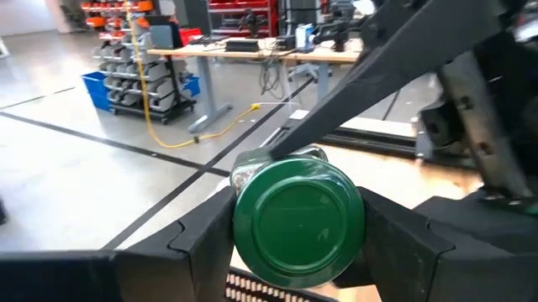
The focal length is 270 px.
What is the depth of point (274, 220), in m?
0.09
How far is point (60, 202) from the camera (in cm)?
184.3
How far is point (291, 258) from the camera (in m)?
0.09
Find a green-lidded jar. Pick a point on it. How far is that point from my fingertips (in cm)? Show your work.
Where the fingertips would meet: pixel (296, 200), depth ≈ 11.0 cm
Green-lidded jar: pixel (298, 220), depth ≈ 8.6 cm
Ahead = object depth - fingertip depth = 8.6 - 11.0 = -2.4 cm
Right of the fingertips ≈ -0.1 cm
Down from the fingertips ≈ 0.2 cm
Distance = sqrt(ahead^2 + right^2 + down^2) = sqrt((-2.4)^2 + (-0.1)^2 + 0.2^2) = 2.4 cm
